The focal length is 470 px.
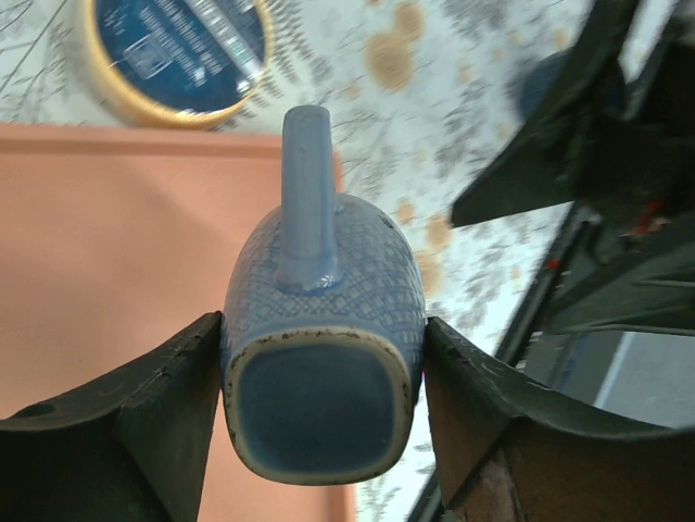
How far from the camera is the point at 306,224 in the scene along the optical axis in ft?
0.36

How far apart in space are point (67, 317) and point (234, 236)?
0.340ft

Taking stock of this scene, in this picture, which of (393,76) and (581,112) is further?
(393,76)

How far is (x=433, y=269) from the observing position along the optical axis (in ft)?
1.28

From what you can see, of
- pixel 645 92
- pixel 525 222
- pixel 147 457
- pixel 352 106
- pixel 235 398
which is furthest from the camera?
pixel 525 222

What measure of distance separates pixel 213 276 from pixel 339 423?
0.659ft

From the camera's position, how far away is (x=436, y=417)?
0.12 metres

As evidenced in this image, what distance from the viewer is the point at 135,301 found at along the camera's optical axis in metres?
0.26

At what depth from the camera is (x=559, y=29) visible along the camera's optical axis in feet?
1.55

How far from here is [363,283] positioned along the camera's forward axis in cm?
11.0

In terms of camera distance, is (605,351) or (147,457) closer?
(147,457)

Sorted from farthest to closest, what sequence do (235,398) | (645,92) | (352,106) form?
(352,106) > (645,92) > (235,398)

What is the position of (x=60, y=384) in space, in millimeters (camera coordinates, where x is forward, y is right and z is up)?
(245, -156, -67)

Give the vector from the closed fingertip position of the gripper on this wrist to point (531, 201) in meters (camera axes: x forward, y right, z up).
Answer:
(0.096, 0.103, 0.051)

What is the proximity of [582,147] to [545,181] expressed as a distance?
0.91 inches

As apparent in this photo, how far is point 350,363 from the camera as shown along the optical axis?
10.0cm

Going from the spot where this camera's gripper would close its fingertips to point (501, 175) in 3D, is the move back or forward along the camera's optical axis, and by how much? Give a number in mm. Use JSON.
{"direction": "forward", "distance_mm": 79}

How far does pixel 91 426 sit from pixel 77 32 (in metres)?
0.28

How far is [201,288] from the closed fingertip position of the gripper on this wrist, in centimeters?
15.6

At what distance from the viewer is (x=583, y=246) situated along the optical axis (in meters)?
0.48

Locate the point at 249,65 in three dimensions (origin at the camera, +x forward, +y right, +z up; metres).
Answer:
(0.275, -0.059, 0.116)

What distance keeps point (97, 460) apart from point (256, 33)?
27.0 centimetres

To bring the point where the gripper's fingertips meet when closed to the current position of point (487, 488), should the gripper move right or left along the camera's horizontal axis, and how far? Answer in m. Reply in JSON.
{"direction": "right", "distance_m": 0.034}

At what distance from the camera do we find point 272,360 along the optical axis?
99mm

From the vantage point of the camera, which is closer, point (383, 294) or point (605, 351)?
point (383, 294)

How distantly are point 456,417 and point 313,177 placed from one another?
0.212 ft

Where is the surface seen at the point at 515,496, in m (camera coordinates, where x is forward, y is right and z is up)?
(0.072, 0.026, -0.036)
